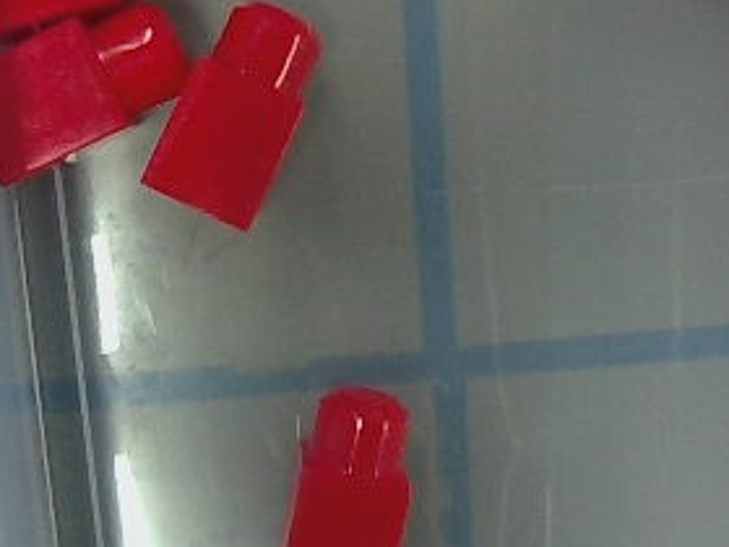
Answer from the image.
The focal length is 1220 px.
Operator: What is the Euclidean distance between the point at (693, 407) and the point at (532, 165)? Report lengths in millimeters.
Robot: about 89 mm
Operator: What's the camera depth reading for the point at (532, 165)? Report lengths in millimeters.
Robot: about 348 mm
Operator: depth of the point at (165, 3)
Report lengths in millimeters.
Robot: about 329 mm
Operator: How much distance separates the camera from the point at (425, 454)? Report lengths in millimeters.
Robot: about 365 mm
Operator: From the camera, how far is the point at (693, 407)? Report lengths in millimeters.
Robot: about 369 mm
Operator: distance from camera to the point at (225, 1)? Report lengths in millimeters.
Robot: about 330 mm
